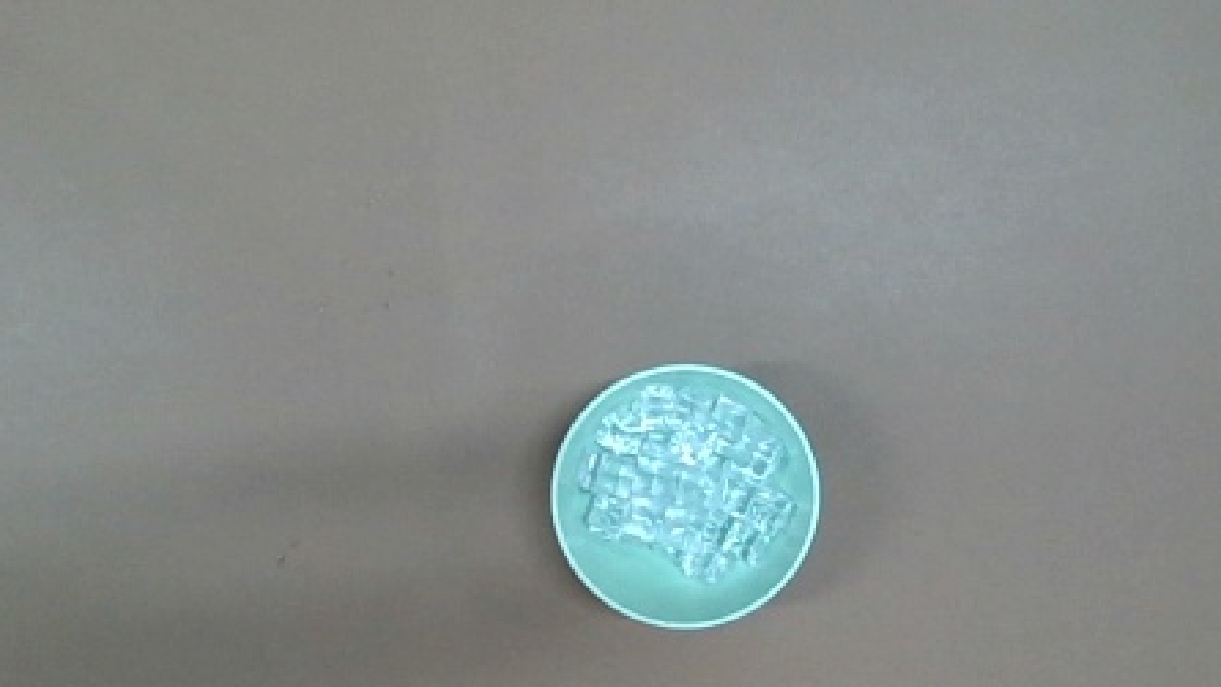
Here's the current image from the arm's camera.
width check, the pale green bowl vs 100 millimetres: is it wider Answer: yes
Need depth of the pale green bowl from the camera. Answer: ~561 millimetres
